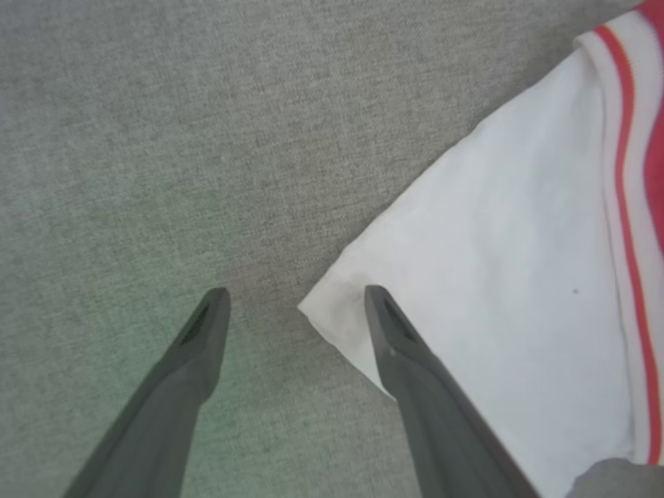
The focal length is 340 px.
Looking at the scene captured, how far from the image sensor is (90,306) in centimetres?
10.0

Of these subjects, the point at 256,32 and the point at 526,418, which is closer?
the point at 256,32

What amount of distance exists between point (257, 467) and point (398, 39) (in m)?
0.15

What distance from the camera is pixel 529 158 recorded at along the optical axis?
11.3 cm

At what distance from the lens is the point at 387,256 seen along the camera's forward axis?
0.11m

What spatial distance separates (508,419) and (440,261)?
0.209ft

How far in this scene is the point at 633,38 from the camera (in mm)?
111

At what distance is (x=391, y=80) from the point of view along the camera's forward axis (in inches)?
4.25

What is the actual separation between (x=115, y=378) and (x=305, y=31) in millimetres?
125

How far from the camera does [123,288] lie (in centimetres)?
10.1

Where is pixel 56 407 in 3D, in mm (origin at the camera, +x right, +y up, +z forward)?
(-88, -51, 100)

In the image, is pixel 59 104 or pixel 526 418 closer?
pixel 59 104

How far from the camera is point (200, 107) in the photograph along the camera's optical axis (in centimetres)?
10.2

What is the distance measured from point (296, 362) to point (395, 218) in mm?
56

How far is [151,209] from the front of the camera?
0.10 meters

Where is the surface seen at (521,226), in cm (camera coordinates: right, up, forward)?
(6.2, 0.7, 11.5)

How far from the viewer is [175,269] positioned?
0.10 m

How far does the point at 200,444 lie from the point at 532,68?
16.4 centimetres

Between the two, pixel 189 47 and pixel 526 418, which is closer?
pixel 189 47

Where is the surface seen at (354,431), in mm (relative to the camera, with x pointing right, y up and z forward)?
(7, -61, 116)

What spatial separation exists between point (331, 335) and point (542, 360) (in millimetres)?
75
